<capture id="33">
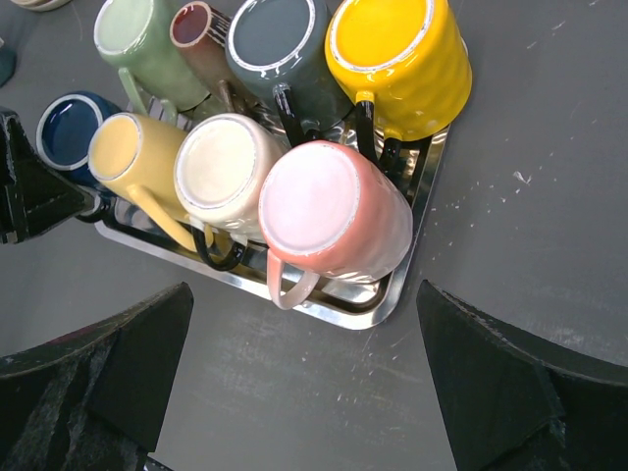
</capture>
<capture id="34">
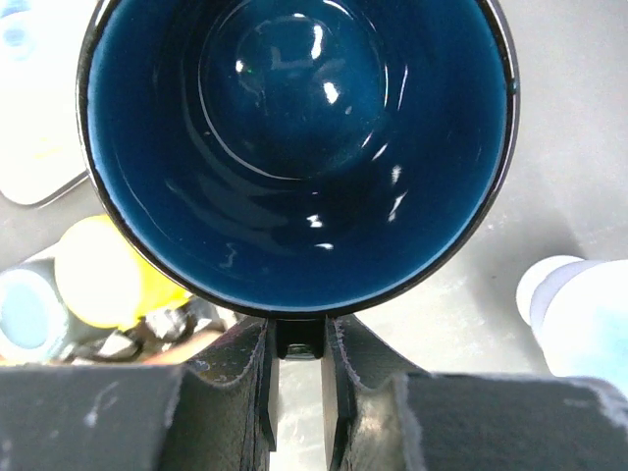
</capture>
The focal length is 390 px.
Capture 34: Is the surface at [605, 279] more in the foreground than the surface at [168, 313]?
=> Yes.
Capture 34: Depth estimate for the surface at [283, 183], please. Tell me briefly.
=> It's about 14.9 cm away.
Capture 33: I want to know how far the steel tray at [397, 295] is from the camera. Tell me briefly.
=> Estimated at 29.6 cm.
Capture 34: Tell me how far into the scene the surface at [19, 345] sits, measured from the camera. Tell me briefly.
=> The surface at [19, 345] sits about 30.7 cm away.
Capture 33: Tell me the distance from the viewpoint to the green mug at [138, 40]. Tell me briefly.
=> 32.7 cm from the camera.
